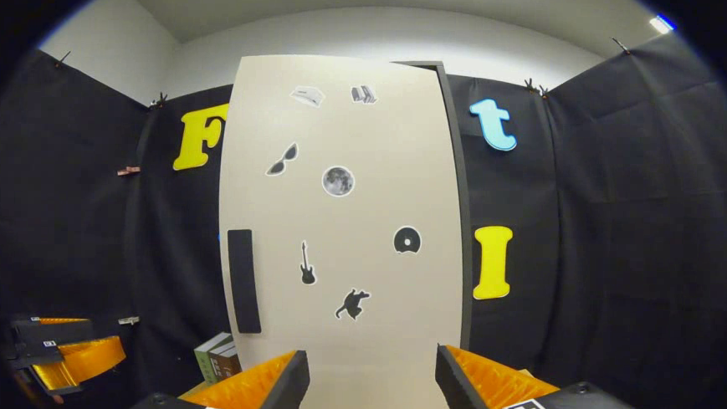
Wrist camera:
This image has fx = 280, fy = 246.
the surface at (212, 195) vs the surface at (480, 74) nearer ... The surface at (212, 195).
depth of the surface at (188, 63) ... 31.6 inches.
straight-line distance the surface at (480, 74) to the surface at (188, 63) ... 53.8 inches.
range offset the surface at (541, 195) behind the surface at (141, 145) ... 13.3 inches.
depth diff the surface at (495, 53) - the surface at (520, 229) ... 6.8 inches.
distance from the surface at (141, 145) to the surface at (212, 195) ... 15.2 inches.
